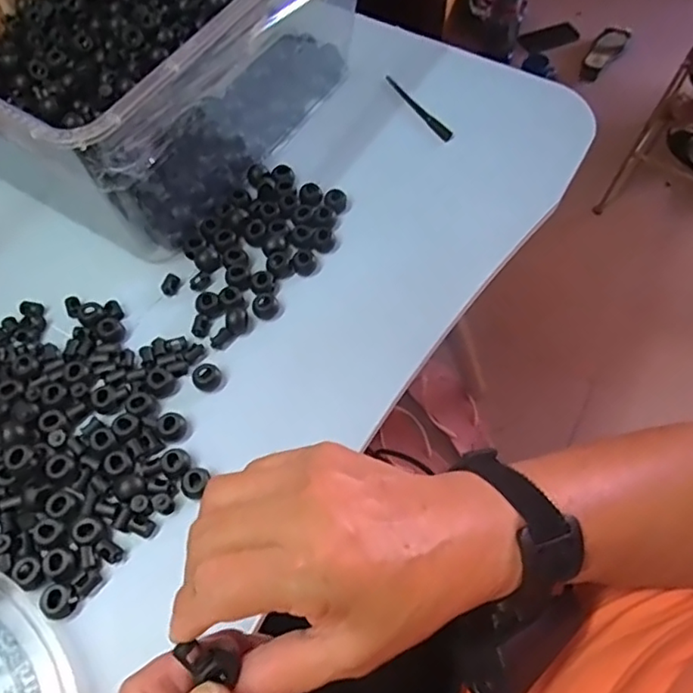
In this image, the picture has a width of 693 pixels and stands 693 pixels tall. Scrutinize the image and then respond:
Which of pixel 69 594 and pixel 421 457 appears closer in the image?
pixel 69 594

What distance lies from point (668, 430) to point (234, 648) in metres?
0.253

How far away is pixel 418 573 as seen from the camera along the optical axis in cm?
23.3

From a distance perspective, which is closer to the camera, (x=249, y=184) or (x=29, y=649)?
(x=29, y=649)

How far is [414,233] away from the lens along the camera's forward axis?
18.50 inches

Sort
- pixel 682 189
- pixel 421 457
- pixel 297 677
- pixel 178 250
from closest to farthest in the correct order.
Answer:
pixel 297 677 < pixel 178 250 < pixel 421 457 < pixel 682 189

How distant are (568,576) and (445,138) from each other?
0.347 meters

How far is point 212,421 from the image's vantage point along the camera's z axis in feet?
1.236

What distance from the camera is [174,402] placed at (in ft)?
1.245

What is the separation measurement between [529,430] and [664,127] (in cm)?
90.4

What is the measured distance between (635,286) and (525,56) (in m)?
0.826

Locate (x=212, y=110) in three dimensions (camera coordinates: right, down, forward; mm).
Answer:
(-103, -182, 464)

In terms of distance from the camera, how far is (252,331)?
1.337ft

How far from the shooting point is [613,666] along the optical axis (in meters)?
0.290

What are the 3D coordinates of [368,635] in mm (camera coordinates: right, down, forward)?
(8, 108, 226)

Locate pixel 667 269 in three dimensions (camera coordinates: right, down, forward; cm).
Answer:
(70.0, -16.7, 131.3)

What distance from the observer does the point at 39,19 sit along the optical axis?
19.41 inches

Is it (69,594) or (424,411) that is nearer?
(69,594)

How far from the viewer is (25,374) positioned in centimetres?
38.3

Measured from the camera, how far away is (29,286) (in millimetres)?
424

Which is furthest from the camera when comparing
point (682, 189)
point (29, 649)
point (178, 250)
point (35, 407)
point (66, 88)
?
point (682, 189)

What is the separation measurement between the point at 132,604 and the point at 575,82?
1.838 m

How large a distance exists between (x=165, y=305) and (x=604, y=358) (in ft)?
3.521
